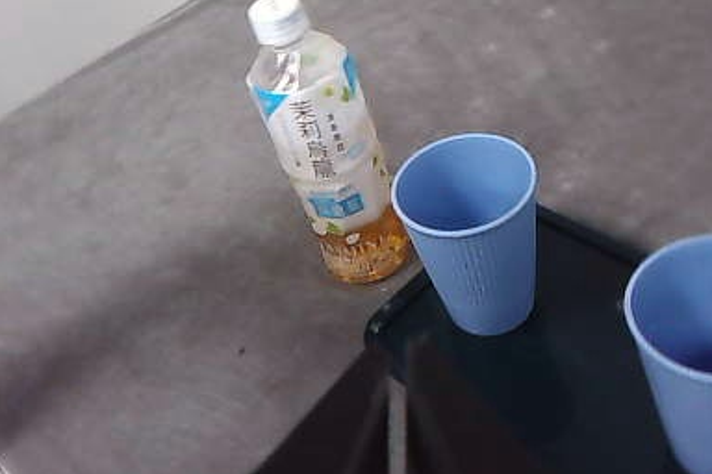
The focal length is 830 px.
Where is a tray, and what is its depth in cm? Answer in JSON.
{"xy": [601, 467], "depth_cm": 44.0}
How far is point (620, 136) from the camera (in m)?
0.63
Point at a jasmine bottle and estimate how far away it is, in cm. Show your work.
Pixel: (323, 145)
Opposite edges: (278, 156), (371, 117)
Apparent size = sqrt((371 - 278)^2 + (156 - 117)^2) = 101 px
Actual size: about 6.2 cm
Distance from the camera = focal length * actual size / apparent size = 830 * 6.2 / 101 = 51.0 cm
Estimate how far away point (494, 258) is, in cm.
46.6
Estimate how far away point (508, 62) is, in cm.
73.0
